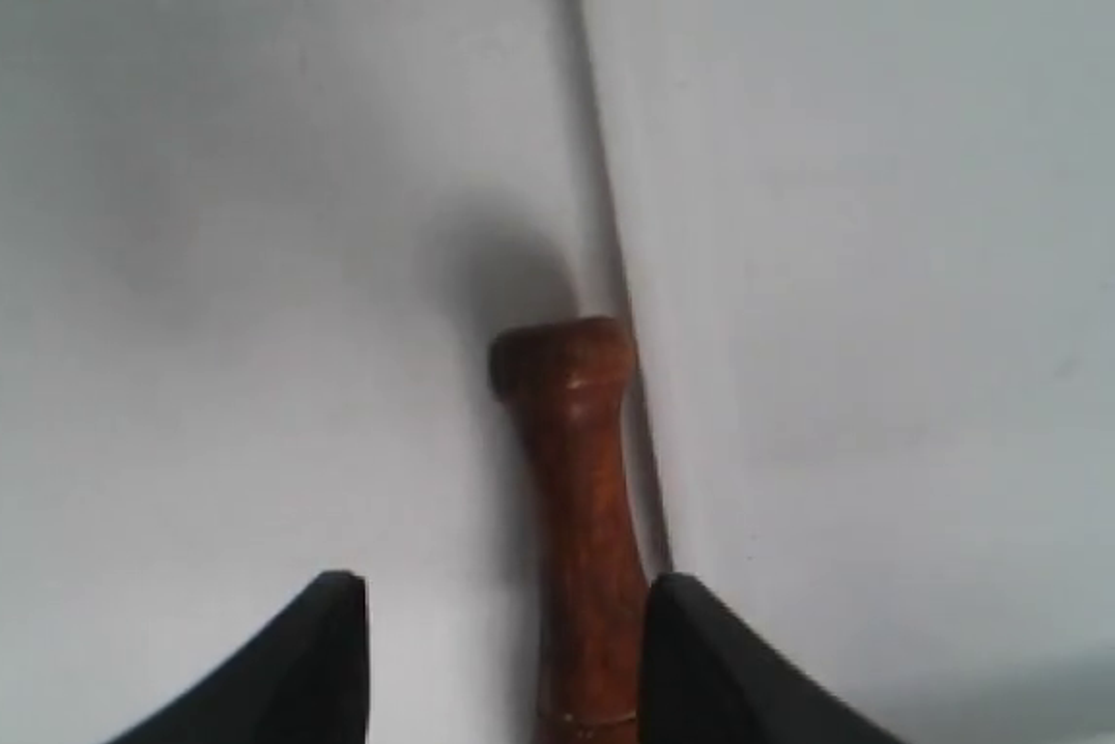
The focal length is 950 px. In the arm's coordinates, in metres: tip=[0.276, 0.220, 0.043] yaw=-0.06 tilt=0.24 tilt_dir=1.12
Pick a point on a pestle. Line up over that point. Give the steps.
Pestle: pixel (578, 582)
Where the gripper would land: (469, 559)
Offset right in the image ≈ 0.016 m
Offset up in the image ≈ 0.002 m
Image right, in the arm's axes = (cos(yaw), sin(yaw)) = (cos(-0.06), sin(-0.06)) = (0.998, -0.060)
Image up, in the arm's axes = (-sin(yaw), cos(yaw)) = (0.060, 0.998)
Move = offset right · image right + offset up · image up = 0.016 · (0.998, -0.060) + 0.002 · (0.060, 0.998) = (0.016, 0.001) m
New position = tip + move = (0.276, 0.220) + (0.016, 0.001) = (0.292, 0.221) m
Length of the move = √(0.016² + 0.001²) = 0.016 m
Already lined up (within 0.02 m)? 0.016 < 0.02, so yes
